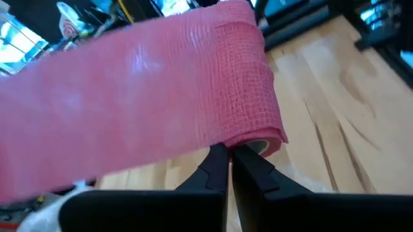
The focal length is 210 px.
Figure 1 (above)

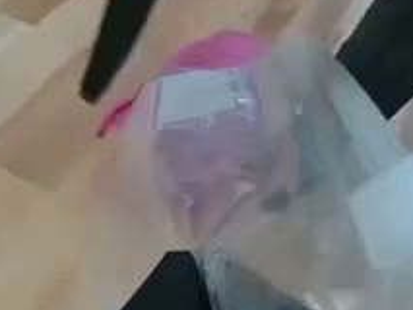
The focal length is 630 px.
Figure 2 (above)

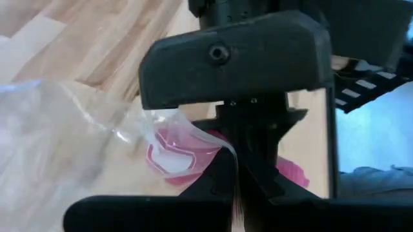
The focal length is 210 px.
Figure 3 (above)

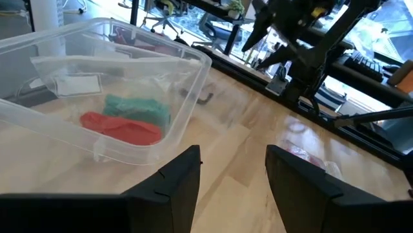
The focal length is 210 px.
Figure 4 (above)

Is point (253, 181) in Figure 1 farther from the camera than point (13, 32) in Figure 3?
No

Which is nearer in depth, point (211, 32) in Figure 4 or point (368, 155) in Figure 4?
point (368, 155) in Figure 4

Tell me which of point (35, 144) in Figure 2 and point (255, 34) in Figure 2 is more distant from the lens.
point (255, 34) in Figure 2

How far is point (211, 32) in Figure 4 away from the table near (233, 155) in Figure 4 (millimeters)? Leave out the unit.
2919

